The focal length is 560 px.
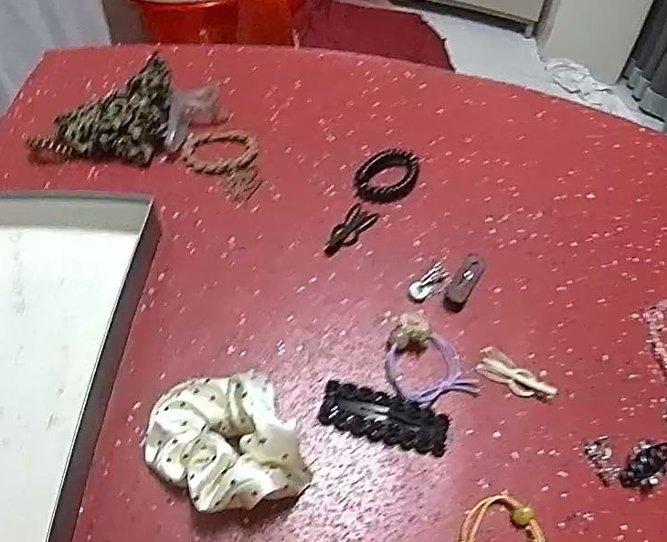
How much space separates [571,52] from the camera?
161.3 cm

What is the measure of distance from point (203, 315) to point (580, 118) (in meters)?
0.450

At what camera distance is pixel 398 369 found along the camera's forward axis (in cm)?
35.9

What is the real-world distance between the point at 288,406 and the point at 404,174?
0.225 meters

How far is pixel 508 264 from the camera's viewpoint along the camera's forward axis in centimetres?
42.2

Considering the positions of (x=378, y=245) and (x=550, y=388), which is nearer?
(x=550, y=388)

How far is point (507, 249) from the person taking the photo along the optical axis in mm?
431

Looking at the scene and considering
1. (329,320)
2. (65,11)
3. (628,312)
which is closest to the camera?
(329,320)

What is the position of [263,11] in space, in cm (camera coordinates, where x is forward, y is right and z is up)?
(83.8, -9.2, 42.1)

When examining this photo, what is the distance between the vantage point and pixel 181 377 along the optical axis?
34.2 cm

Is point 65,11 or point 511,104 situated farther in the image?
point 65,11

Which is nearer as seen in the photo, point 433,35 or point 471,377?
point 471,377

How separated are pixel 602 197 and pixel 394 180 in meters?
0.201

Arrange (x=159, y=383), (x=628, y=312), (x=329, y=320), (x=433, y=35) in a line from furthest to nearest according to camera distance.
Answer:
(x=433, y=35) > (x=628, y=312) > (x=329, y=320) > (x=159, y=383)

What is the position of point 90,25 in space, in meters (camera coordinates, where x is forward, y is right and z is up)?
(1.002, -0.448, 0.527)

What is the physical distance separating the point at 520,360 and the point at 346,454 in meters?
0.141

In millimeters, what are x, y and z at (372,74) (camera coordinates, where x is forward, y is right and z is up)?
(555, 44, 202)

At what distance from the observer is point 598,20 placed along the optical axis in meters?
1.493

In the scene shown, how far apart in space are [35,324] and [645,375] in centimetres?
44.4

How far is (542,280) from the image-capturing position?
1.370 ft

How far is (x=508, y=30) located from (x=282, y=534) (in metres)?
1.879

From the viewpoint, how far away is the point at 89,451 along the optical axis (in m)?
0.299

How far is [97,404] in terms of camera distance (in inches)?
12.11
